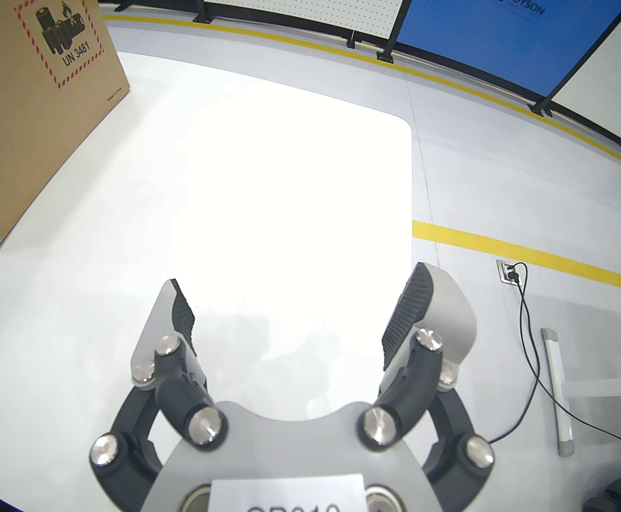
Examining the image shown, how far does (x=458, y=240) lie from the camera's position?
1046 millimetres

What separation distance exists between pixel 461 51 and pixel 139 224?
2454 mm

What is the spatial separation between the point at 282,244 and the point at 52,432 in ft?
0.855

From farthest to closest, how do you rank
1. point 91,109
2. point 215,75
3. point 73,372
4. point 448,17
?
1. point 448,17
2. point 215,75
3. point 91,109
4. point 73,372

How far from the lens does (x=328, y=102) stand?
1.297 feet

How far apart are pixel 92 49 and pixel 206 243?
29.7cm

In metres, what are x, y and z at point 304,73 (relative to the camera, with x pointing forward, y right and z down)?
(1.475, -0.001, -1.231)

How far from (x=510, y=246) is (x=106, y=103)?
148.7 centimetres

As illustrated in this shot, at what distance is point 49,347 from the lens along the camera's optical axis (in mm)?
202

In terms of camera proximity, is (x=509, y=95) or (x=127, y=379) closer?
(x=127, y=379)

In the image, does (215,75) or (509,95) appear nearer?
(215,75)

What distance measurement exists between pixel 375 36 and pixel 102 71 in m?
2.107

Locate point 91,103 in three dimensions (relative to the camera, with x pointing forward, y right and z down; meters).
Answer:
(0.284, -0.281, -0.210)

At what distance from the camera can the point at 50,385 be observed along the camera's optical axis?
0.191 meters

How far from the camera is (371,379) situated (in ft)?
0.749

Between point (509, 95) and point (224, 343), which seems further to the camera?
point (509, 95)

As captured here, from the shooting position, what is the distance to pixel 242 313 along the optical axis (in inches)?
9.36

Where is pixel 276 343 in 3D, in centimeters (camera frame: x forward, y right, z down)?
(23.1, -2.8, 8.2)

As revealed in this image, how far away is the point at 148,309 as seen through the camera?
0.228 metres

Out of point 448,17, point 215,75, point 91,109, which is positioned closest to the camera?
point 91,109

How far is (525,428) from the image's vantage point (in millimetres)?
711

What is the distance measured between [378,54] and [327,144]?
204.6 centimetres

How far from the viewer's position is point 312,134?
358 mm
